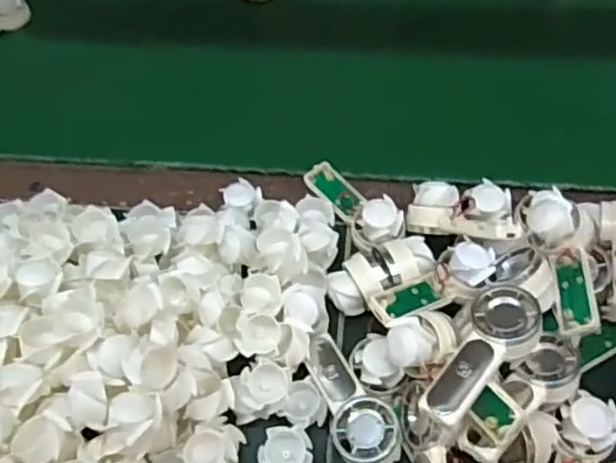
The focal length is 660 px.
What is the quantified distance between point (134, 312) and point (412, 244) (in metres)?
0.189

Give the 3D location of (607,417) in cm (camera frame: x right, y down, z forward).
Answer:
(17.6, 10.8, 39.1)

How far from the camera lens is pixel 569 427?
1.304 ft

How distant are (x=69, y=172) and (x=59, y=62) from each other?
17.3cm

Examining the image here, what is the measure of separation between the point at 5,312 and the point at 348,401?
0.691 ft

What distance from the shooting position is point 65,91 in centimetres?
65.8

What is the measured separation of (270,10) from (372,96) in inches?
6.34

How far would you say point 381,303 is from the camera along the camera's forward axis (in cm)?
41.8

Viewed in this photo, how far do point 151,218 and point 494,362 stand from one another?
26.0 centimetres

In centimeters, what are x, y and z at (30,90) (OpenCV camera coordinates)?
(-27.2, -14.0, 65.0)

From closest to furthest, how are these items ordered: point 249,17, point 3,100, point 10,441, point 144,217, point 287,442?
1. point 10,441
2. point 287,442
3. point 144,217
4. point 3,100
5. point 249,17

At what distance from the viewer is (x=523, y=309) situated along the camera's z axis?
1.264 ft

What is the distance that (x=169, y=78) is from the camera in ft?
2.353

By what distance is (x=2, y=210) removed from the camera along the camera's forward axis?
517mm

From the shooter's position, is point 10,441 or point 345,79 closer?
point 10,441

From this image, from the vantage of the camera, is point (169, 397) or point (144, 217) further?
point (144, 217)

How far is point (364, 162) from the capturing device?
82.2cm

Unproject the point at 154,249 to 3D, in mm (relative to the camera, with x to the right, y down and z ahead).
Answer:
(-108, 12, 468)

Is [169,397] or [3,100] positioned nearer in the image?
[169,397]

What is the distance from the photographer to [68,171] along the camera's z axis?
56.0 centimetres

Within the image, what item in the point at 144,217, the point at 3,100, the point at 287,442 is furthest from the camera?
the point at 3,100

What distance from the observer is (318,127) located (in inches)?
31.59

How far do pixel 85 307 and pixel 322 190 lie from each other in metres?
0.201
